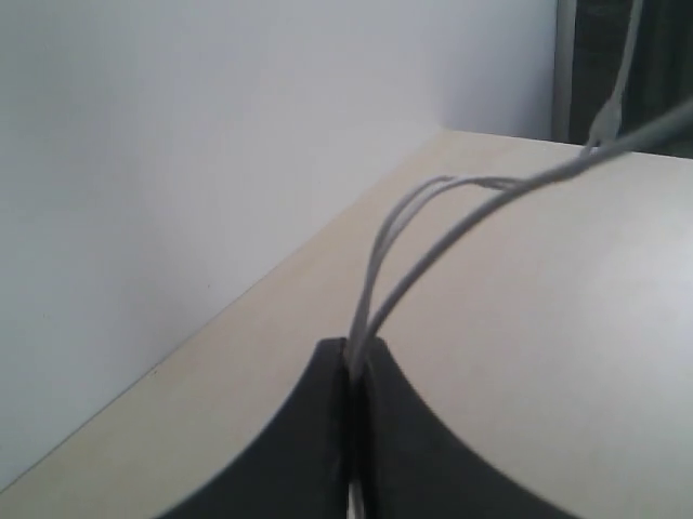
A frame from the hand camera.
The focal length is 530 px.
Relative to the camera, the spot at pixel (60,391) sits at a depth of 0.52 metres.
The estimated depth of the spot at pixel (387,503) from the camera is 0.06 metres.
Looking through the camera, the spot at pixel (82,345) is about 0.53 metres away.
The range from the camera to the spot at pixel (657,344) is 0.50 metres.
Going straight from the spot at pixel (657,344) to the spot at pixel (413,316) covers 0.23 metres.
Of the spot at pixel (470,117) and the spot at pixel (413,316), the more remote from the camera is the spot at pixel (470,117).
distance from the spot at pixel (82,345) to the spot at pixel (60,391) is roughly 0.05 metres
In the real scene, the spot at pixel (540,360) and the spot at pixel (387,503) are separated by 0.49 metres, point to point.
